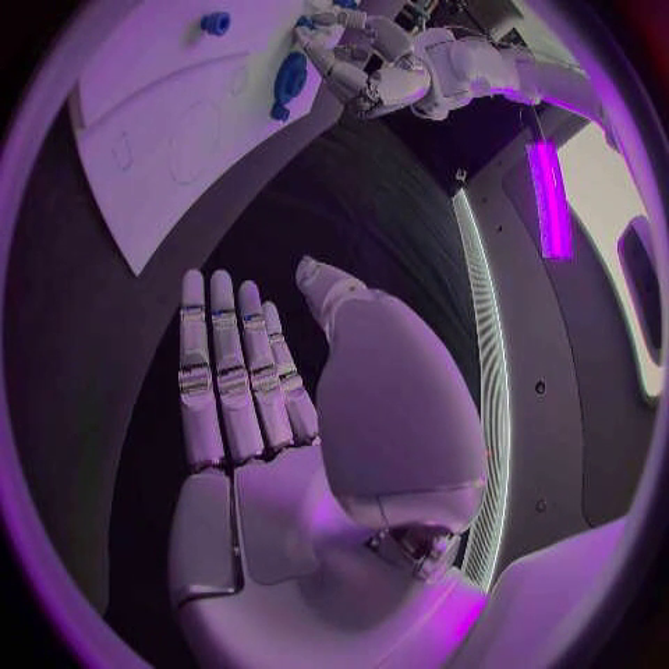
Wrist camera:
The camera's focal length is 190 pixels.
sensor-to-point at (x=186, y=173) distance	0.115 meters
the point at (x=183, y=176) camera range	0.114 meters
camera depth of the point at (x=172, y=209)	0.122 meters
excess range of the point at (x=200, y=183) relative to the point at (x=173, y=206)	0.021 meters
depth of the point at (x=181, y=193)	0.124 meters
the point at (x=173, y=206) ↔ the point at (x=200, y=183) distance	0.039 meters
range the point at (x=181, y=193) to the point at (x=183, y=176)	0.014 meters
